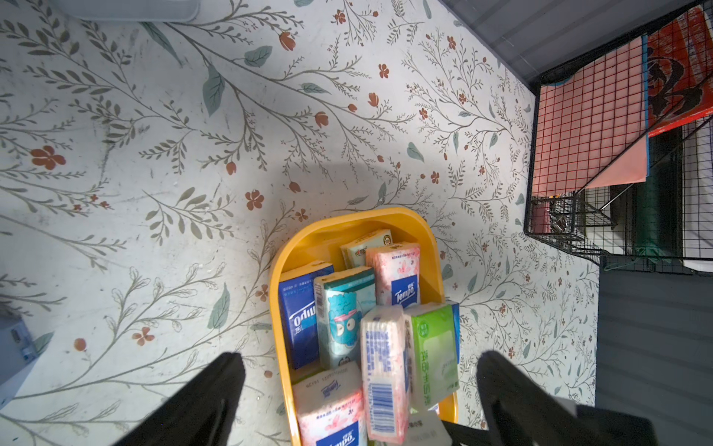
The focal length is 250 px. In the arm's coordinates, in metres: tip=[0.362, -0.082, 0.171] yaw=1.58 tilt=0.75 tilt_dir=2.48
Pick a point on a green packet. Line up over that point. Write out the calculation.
Green packet: pixel (429, 319)
Going straight down, the gripper lands at: (280, 304)
Error right in the image: about 0.108 m
Error up in the image: about -0.014 m
Image right, in the arm's axes = (cos(yaw), sin(yaw)) = (cos(1.58), sin(1.58)) = (-0.009, 1.000)
Image up, in the arm's axes = (-sin(yaw), cos(yaw)) = (-1.000, -0.009)
Move = error right * image right + error up * image up = 0.108 * (-0.009, 1.000) + (-0.014) * (-1.000, -0.009) = (0.013, 0.108) m
New position = tip + move = (0.362, -0.082) + (0.013, 0.108) = (0.375, 0.026) m
Distance to move = sqrt(0.013^2 + 0.108^2) = 0.109 m
Already lined up (within 0.02 m)? 0.109 >= 0.02, so no
